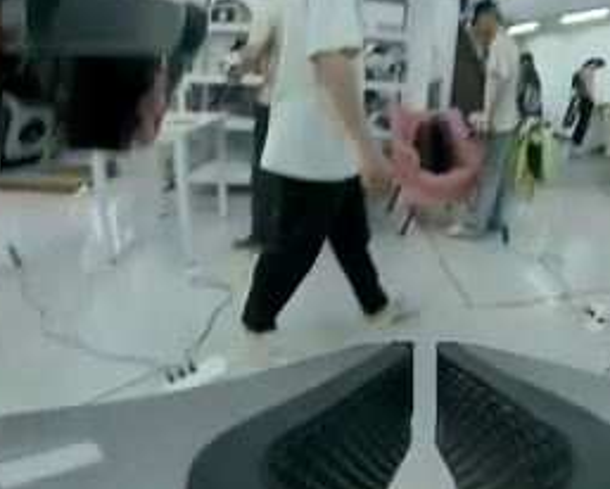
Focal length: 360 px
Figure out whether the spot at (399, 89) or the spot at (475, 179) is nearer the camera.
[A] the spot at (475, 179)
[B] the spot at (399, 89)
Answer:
A
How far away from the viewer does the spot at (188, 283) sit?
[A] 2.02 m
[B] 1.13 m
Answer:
A
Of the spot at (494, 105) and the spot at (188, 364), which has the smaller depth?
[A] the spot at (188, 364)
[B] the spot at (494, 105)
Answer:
A
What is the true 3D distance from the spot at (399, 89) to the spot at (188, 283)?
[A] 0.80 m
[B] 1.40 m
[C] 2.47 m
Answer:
C
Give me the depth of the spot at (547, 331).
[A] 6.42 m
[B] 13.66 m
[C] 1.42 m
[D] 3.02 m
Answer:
C
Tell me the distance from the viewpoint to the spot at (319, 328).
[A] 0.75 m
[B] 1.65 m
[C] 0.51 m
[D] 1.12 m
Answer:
B
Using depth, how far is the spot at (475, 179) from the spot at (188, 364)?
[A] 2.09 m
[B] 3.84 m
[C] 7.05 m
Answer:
A
